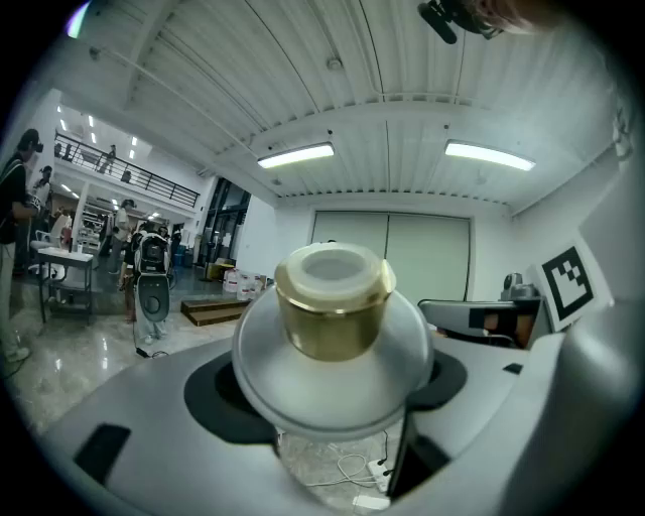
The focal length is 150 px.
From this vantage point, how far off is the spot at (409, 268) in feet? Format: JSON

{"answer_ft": 8.9}

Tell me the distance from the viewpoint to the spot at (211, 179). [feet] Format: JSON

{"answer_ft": 14.2}

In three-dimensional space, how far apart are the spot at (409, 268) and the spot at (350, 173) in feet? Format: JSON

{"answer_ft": 6.8}

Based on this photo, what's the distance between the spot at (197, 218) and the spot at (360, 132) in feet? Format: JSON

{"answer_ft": 18.8}

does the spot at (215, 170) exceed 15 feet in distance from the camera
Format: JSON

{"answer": false}

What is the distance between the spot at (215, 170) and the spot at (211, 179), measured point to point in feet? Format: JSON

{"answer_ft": 10.4}

